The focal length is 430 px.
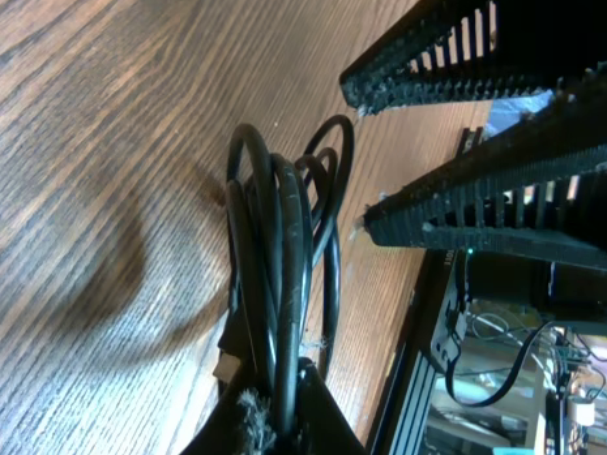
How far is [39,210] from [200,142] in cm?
7.1

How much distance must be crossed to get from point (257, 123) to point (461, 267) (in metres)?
0.239

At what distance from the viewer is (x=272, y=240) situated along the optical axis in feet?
0.292

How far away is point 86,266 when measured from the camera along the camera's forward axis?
0.147 metres

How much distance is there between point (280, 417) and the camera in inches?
2.97

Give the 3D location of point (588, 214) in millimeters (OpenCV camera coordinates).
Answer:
(76, -3, 116)

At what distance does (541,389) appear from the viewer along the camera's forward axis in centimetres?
120.5

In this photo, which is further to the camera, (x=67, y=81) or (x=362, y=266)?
(x=362, y=266)

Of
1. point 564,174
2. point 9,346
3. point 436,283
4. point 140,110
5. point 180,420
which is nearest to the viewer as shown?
point 564,174

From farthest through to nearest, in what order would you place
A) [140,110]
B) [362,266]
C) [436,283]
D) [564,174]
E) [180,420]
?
[436,283]
[362,266]
[180,420]
[140,110]
[564,174]

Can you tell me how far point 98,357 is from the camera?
0.152m

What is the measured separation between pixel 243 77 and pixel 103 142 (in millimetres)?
79

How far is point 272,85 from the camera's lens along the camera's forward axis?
0.713ft

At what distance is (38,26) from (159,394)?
14.3cm

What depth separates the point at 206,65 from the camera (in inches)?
7.20

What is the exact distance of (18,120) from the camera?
0.416 ft

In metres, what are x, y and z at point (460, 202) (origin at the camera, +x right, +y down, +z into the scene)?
(0.039, -0.006, 0.108)

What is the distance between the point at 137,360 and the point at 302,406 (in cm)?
11.9

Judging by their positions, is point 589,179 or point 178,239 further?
point 178,239

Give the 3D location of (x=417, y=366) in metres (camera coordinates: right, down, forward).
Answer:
(0.091, 0.113, 0.347)

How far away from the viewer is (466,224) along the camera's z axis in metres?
0.118

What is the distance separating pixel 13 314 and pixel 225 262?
9.0 cm

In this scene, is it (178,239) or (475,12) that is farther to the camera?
(178,239)
